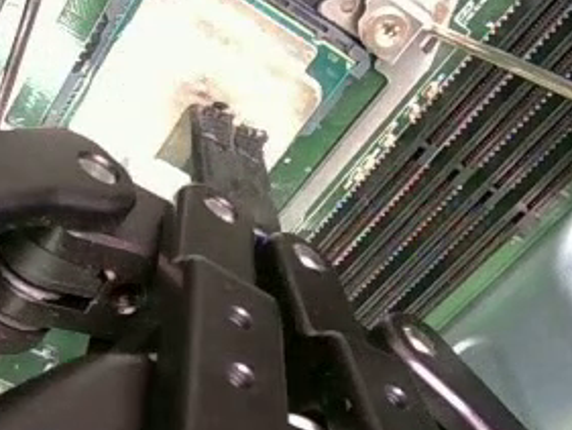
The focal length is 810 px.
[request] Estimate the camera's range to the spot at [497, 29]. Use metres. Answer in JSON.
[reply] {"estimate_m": 0.179}
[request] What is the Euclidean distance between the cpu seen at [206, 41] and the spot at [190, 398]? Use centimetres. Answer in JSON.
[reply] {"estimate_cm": 10.1}
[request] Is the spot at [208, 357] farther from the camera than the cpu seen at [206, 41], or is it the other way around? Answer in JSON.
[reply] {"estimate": "cpu seen at [206, 41]"}
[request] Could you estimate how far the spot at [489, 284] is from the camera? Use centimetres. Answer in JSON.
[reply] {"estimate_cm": 21.4}
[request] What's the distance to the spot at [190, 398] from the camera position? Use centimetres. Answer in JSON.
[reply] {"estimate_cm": 7.9}
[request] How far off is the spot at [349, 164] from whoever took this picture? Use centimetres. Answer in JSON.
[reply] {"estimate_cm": 19.1}
